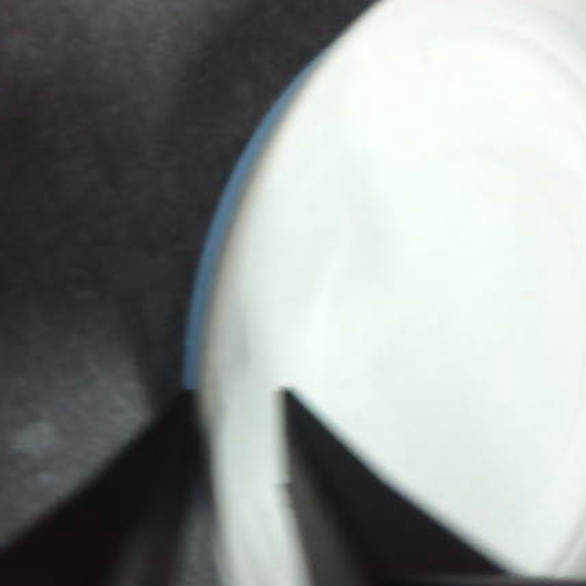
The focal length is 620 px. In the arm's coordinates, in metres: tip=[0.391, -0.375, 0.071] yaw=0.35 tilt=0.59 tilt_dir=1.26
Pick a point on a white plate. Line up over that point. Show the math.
White plate: at (441, 264)
Going straight down, the gripper lands at: (228, 401)
Offset right in the picture ≈ 0.067 m
Offset up in the picture ≈ 0.033 m
Picture right, in the arm's axes = (cos(yaw), sin(yaw)) = (cos(0.35), sin(0.35)) = (0.939, 0.343)
Picture up, in the arm's axes = (-sin(yaw), cos(yaw)) = (-0.343, 0.939)
Move = offset right × picture right + offset up × picture up = 0.067 × (0.939, 0.343) + 0.033 × (-0.343, 0.939) = (0.052, 0.054) m
Target = tip + move = (0.391, -0.375) + (0.052, 0.054) = (0.443, -0.321) m
Distance to move = √(0.052² + 0.054²) = 0.075 m
Already lined up (within 0.02 m)? 0.075 ≥ 0.02, so no
